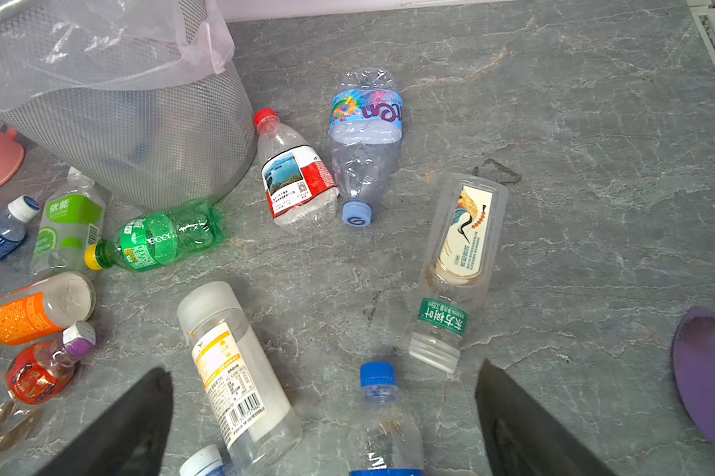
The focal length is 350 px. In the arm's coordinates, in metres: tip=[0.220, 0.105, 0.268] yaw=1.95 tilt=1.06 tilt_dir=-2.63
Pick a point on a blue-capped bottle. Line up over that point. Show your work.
Blue-capped bottle: pixel (382, 438)
Where the gripper would land: (385, 421)
Error right in the picture ≈ -0.003 m
Error up in the picture ≈ -0.010 m
Picture right, in the arm's axes = (cos(yaw), sin(yaw)) = (cos(1.95), sin(1.95)) = (-0.370, 0.929)
Picture up, in the arm's axes = (-sin(yaw), cos(yaw)) = (-0.929, -0.370)
Move = error right × picture right + error up × picture up = -0.003 × (-0.370, 0.929) + (-0.010) × (-0.929, -0.370) = (0.010, 0.001) m
Goal = tip + move = (0.220, 0.105) + (0.010, 0.001) = (0.230, 0.106) m
Length of the move = √(0.010² + 0.001²) = 0.010 m
Already lined up (within 0.02 m)? 0.010 < 0.02, so yes
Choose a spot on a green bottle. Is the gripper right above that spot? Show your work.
Green bottle: pixel (157, 239)
Where the gripper would land: (385, 421)
Error right in the picture ≈ -0.236 m
Error up in the picture ≈ 0.162 m
Picture right, in the arm's axes = (cos(yaw), sin(yaw)) = (cos(1.95), sin(1.95)) = (-0.370, 0.929)
Picture up, in the arm's axes = (-sin(yaw), cos(yaw)) = (-0.929, -0.370)
Move = error right × picture right + error up × picture up = -0.236 × (-0.370, 0.929) + 0.162 × (-0.929, -0.370) = (-0.063, -0.279) m
Goal = tip + move = (0.220, 0.105) + (-0.063, -0.279) = (0.157, -0.174) m
Length of the move = √((-0.063)² + (-0.279)²) = 0.286 m
Lined up (within 0.02 m)? 0.286 ≥ 0.02, so no
